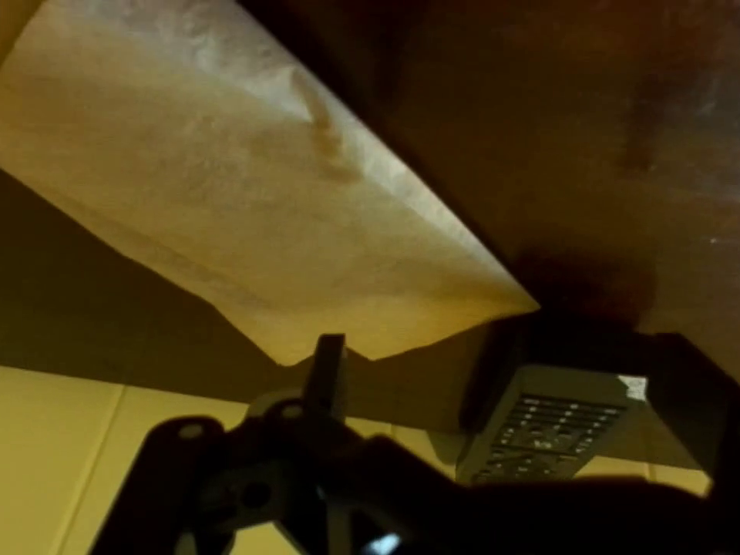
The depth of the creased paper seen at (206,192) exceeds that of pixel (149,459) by 0.074 meters.
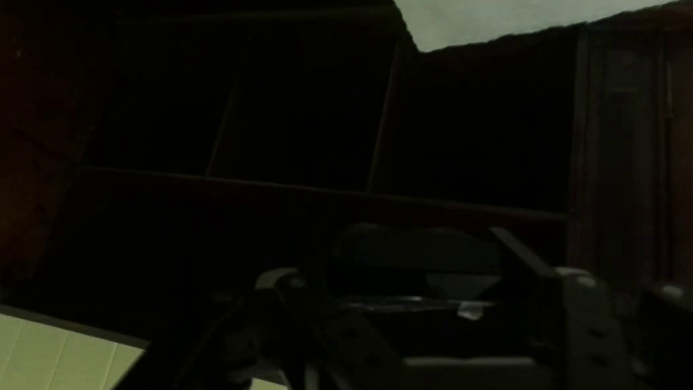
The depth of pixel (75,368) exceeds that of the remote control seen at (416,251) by 0.436 meters.
